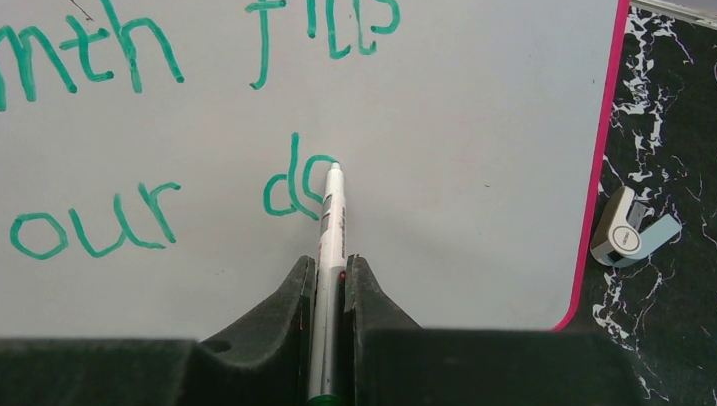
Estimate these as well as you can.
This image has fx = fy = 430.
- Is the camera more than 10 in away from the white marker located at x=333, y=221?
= no
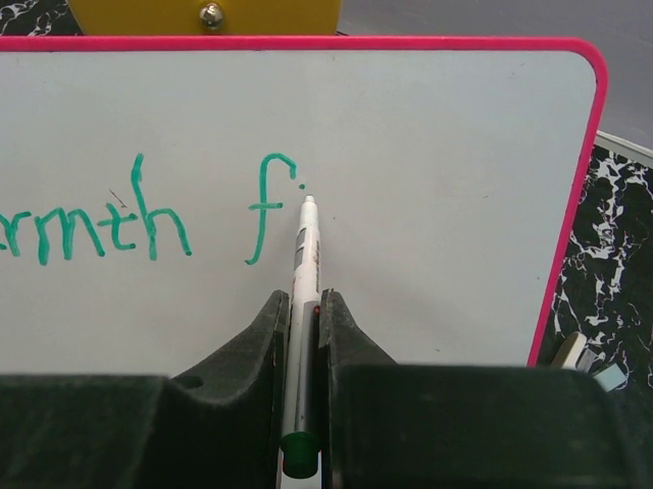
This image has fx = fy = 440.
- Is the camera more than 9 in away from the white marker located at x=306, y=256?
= no
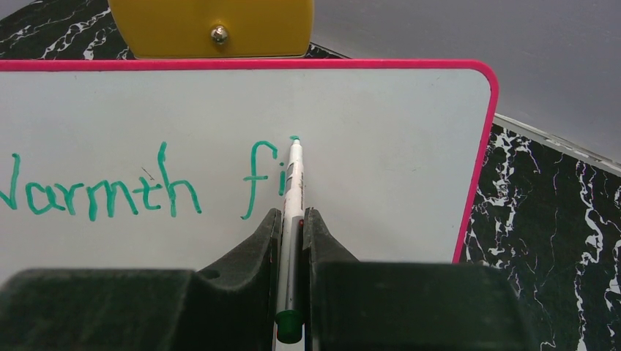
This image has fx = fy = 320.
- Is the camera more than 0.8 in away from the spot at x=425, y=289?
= yes
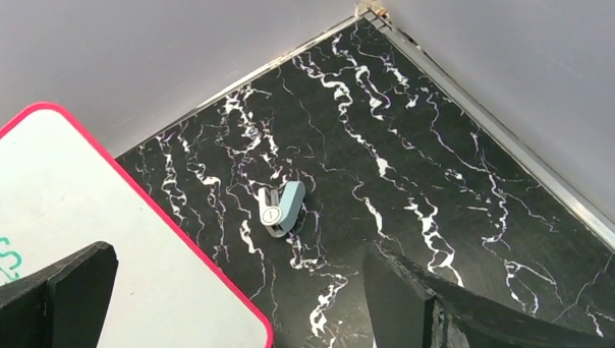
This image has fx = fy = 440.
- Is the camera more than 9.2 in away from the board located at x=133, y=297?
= yes
